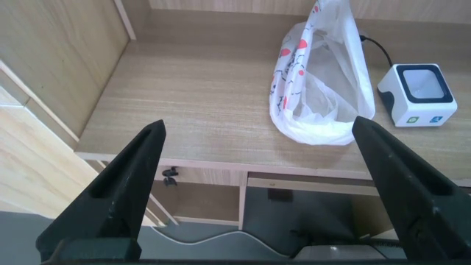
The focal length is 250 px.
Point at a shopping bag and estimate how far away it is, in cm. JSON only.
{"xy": [316, 81], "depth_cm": 52.1}
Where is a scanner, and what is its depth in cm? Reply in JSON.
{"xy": [418, 93], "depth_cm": 44.6}
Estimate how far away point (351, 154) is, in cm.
44.2
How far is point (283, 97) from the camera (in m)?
0.443
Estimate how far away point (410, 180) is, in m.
0.085
